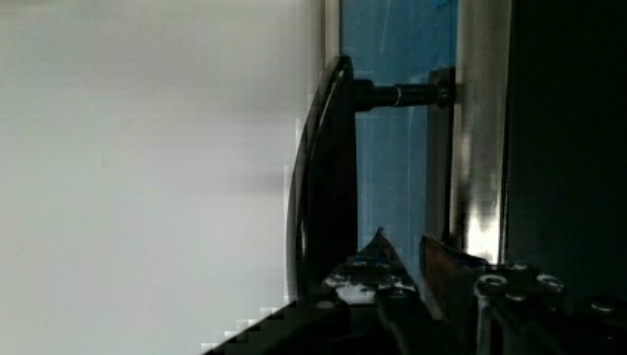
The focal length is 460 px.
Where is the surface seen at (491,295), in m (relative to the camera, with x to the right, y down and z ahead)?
(0.045, 0.032, 0.122)

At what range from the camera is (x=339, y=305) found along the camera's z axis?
0.11 m

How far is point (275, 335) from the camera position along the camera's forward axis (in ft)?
0.31

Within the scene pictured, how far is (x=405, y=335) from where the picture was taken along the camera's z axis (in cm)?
8.3

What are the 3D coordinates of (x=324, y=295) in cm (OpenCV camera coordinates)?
(0.1, 3.0, 11.3)

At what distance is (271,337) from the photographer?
92 mm

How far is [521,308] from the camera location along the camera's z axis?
110 mm

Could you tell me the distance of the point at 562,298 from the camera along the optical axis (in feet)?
0.38

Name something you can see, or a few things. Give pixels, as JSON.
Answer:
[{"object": "handle", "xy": [326, 170]}]

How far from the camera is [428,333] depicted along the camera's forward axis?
84 mm

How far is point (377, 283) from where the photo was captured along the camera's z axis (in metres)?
0.12
